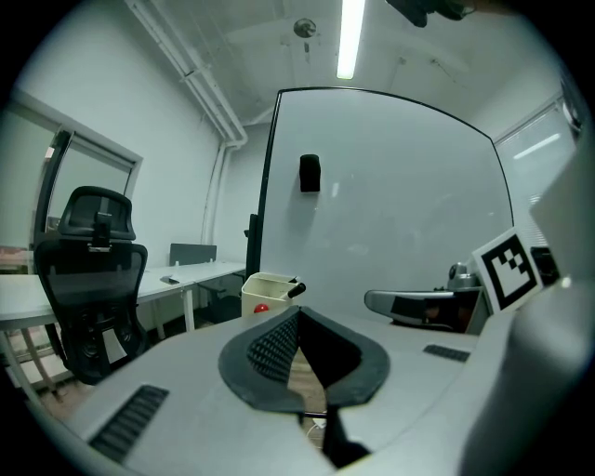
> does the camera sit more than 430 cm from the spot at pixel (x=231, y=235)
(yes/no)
no
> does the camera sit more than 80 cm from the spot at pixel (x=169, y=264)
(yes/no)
yes
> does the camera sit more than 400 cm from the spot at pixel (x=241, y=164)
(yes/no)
no
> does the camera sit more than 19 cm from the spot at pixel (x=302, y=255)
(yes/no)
yes
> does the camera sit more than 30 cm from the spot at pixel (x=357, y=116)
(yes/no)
yes
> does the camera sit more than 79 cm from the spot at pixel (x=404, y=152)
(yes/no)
no
